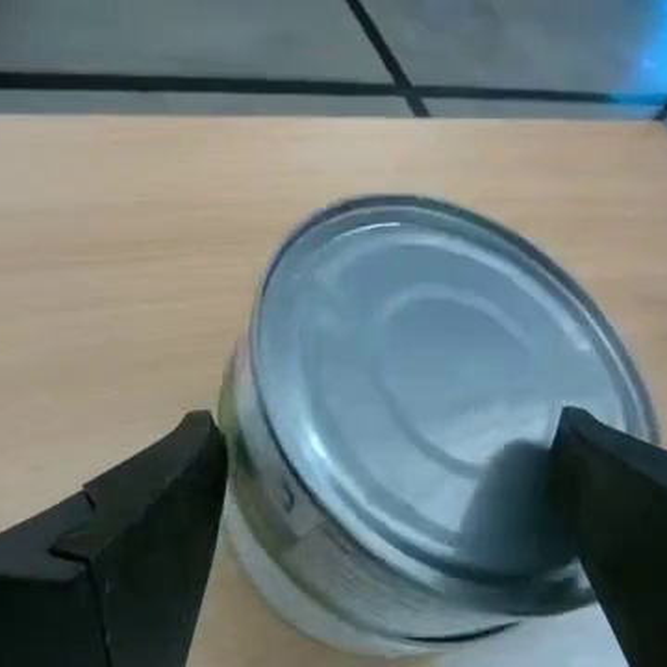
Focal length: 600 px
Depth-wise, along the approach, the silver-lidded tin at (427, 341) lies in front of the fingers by 0.01 metres.
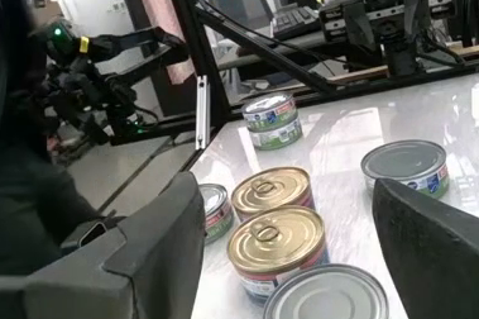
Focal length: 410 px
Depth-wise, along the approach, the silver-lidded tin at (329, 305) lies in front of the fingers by 0.12 metres.
